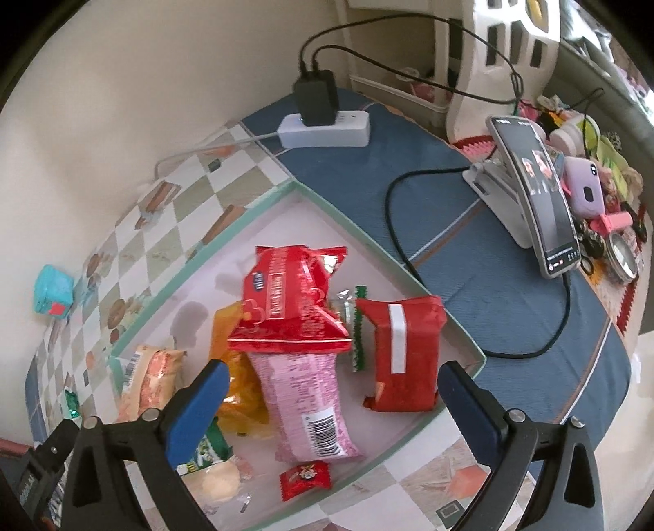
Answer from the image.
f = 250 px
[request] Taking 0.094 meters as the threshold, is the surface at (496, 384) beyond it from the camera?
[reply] yes
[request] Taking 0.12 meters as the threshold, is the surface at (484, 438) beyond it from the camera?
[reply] no
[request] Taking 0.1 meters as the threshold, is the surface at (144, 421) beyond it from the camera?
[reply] no
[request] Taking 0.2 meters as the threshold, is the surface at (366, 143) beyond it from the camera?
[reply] yes
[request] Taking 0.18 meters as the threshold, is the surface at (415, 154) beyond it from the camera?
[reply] yes
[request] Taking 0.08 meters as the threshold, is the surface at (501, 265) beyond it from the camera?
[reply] yes
